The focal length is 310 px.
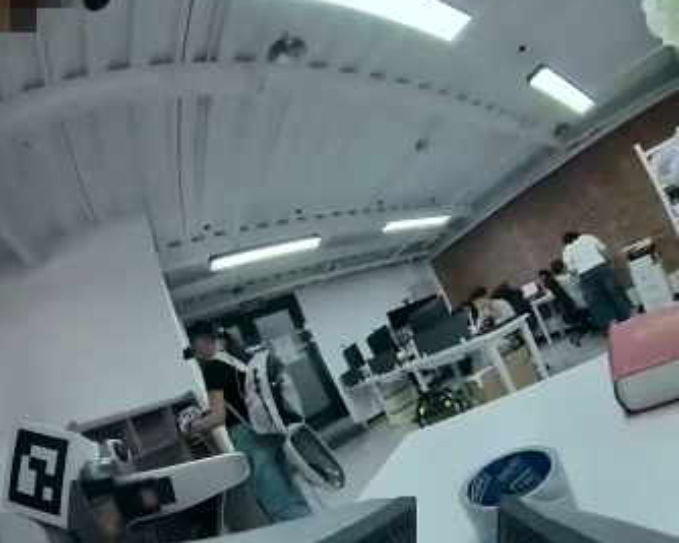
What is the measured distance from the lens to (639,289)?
2.603m

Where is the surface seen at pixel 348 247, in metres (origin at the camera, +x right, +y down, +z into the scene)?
(0.131, -0.369, 4.843)

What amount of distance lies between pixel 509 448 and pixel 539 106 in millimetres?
4106

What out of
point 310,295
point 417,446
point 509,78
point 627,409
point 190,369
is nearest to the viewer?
point 627,409

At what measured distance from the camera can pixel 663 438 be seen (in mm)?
141

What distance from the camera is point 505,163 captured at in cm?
414.7

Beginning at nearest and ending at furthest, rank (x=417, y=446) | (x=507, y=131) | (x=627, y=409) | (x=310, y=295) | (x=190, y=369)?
(x=627, y=409)
(x=417, y=446)
(x=190, y=369)
(x=507, y=131)
(x=310, y=295)

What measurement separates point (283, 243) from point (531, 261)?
3.670 metres

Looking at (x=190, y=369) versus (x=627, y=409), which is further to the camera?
(x=190, y=369)

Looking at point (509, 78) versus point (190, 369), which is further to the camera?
point (509, 78)

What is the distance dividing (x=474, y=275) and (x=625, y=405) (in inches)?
209.25

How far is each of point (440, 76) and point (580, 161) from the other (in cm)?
271.4

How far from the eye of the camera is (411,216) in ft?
14.533

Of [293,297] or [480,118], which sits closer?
[480,118]

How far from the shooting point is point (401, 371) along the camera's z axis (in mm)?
3144

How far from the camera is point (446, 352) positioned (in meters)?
2.439

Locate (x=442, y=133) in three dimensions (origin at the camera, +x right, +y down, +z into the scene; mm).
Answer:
(1024, -1563, 3264)

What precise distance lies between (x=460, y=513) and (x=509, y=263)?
16.996 feet

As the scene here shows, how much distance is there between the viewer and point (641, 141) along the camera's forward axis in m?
2.757

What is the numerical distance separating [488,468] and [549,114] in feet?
14.678

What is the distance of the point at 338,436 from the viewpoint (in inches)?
174.16

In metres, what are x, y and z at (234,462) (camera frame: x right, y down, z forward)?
(-0.092, 0.142, 0.221)

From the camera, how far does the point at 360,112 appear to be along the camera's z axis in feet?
8.872
